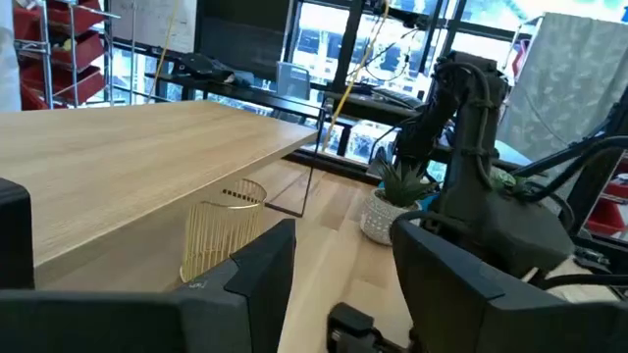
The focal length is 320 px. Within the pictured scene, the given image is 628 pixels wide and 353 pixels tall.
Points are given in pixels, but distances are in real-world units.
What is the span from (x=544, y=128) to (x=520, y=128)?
0.168 metres

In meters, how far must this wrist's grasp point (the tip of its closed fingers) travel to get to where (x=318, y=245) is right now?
0.321

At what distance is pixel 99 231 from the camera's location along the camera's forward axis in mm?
164

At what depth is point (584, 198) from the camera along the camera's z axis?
2.052 ft

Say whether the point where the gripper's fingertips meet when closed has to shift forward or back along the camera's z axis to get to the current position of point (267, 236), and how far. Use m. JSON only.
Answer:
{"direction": "back", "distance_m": 0.021}

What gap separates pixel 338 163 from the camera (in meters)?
0.764

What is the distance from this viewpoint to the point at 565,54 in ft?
7.292

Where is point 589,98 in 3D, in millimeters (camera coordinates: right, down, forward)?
(1998, -590, 2304)

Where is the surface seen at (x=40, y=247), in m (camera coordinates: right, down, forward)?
(-0.126, 0.031, 0.143)

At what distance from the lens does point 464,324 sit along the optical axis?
0.066 meters

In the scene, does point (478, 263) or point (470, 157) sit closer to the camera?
point (478, 263)

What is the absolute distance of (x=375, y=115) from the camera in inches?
42.45

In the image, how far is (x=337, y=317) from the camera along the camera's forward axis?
25.5 centimetres

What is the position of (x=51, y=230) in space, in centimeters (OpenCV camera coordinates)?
(-13.1, 2.6, 15.5)

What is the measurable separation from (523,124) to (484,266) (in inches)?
111.80

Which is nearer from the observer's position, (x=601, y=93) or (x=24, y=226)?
(x=24, y=226)

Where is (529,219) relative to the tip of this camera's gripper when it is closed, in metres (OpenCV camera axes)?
(0.155, 0.012, 0.135)

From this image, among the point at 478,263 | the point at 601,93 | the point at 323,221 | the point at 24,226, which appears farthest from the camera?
the point at 601,93

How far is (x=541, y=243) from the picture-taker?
0.230 meters

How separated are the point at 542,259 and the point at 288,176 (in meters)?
0.448

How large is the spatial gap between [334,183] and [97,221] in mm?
485

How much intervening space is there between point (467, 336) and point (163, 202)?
0.631 feet

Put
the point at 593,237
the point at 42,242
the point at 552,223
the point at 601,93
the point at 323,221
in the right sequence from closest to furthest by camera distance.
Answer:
the point at 42,242 → the point at 552,223 → the point at 323,221 → the point at 593,237 → the point at 601,93

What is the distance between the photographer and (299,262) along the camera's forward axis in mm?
382

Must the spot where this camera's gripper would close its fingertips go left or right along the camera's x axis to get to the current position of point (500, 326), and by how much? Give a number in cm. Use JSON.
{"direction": "right", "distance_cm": 2.2}

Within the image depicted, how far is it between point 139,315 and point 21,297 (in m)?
0.014

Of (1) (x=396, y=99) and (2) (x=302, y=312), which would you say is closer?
(2) (x=302, y=312)
